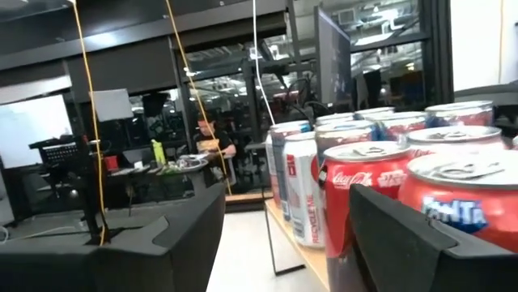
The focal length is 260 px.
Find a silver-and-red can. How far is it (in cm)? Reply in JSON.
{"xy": [301, 169], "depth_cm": 26.9}
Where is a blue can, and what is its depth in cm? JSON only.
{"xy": [468, 113], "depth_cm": 22.9}
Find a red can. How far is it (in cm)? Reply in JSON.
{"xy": [459, 187], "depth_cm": 9.5}
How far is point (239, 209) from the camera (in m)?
0.837
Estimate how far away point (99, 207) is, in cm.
282.0
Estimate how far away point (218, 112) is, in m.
3.650
